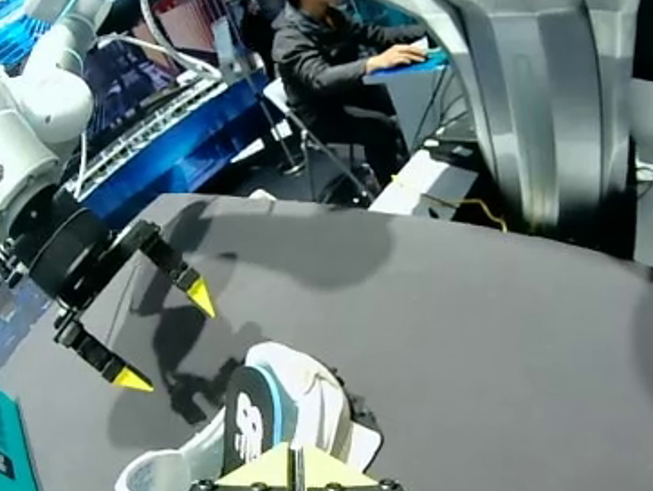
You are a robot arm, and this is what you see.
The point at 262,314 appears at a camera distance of 448 mm.
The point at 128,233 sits 295 mm from the camera.
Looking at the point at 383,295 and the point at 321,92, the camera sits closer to the point at 383,295.
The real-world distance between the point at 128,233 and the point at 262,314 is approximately 202 mm.
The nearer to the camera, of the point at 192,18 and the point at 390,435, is the point at 390,435.
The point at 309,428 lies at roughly 216 mm from the camera.
